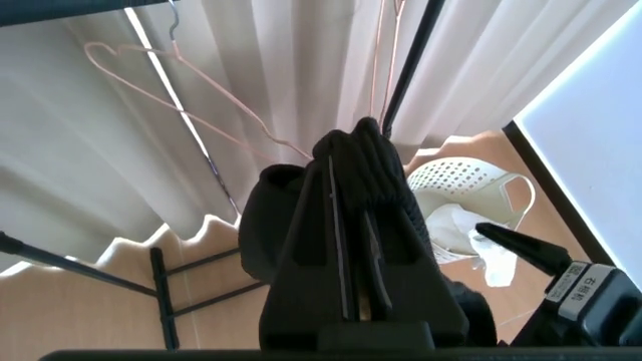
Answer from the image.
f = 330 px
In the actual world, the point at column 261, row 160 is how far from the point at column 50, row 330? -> ~104.2 centimeters.
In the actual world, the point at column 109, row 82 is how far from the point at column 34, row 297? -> ~113.5 centimeters.
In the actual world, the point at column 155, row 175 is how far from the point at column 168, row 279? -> ~54.9 centimeters.
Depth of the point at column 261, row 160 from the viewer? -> ~118.0 centimeters.
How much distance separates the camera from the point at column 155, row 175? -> ~100.0 centimeters.
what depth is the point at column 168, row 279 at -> ~133.1 centimeters.
